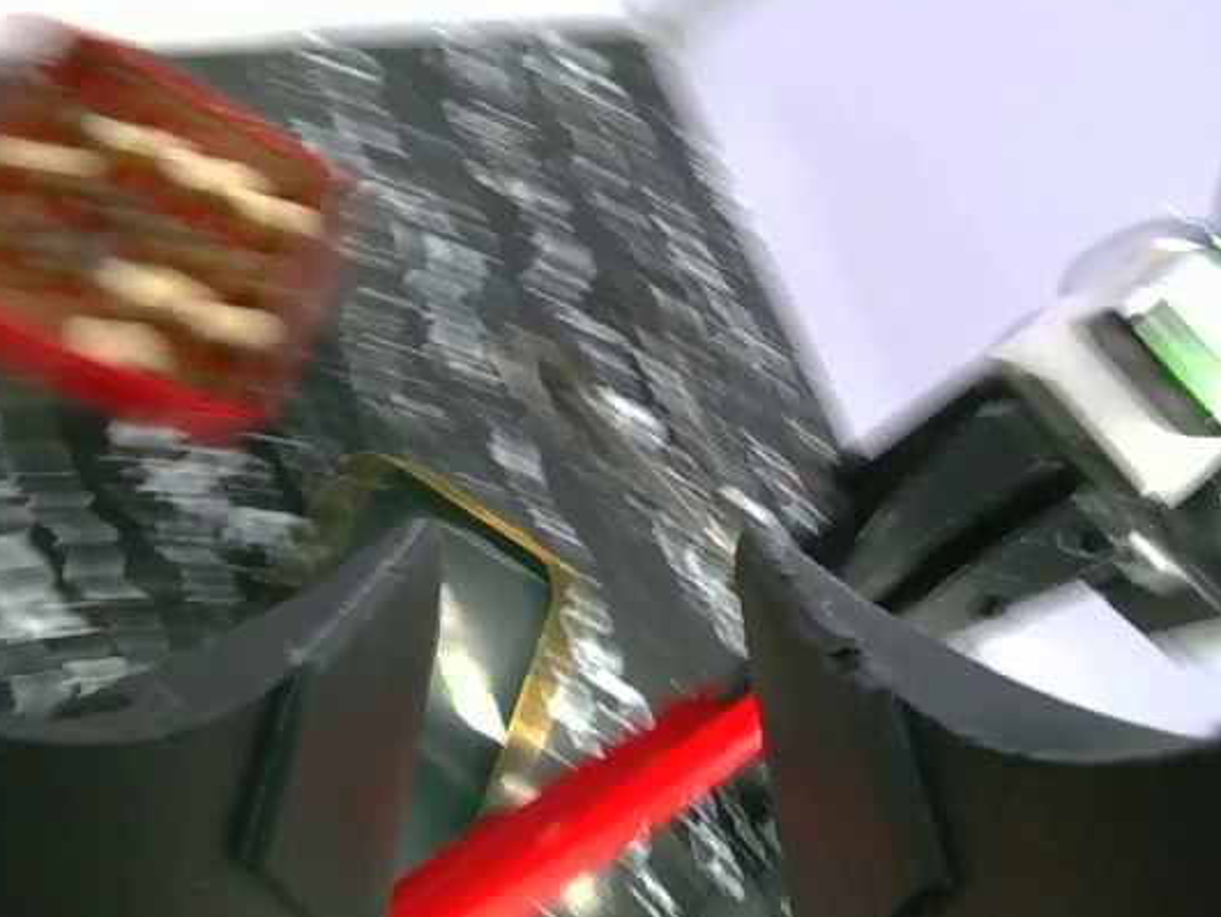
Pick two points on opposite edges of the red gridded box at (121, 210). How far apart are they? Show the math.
True size ≈ 20.1 cm
Edges: (42, 383), (185, 74)
Apparent size = sqrt((185 - 42)^2 + (383 - 74)^2) = 340 px
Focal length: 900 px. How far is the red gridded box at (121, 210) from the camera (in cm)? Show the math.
Depth = focal length * true size / apparent size = 900 * 20.1 / 340 = 53.2 cm
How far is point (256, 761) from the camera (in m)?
0.06
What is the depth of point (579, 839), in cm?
21.0
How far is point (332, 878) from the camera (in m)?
0.08
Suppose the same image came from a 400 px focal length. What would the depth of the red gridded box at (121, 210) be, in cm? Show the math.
Depth = focal length * true size / apparent size = 400 * 20.1 / 340 = 23.6 cm
